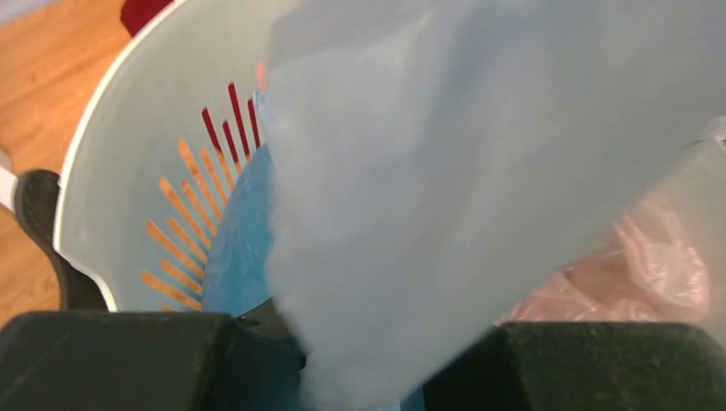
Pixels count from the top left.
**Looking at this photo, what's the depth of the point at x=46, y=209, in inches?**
The point at x=46, y=209 sits about 4.9 inches away.

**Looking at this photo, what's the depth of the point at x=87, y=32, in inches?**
The point at x=87, y=32 sits about 20.2 inches away.

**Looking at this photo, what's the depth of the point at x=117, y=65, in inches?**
The point at x=117, y=65 sits about 6.1 inches away.

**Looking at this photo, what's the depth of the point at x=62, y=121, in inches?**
The point at x=62, y=121 sits about 17.8 inches away.

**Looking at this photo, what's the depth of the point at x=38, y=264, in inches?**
The point at x=38, y=264 sits about 15.1 inches away.

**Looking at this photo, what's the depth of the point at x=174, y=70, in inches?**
The point at x=174, y=70 sits about 7.4 inches away.

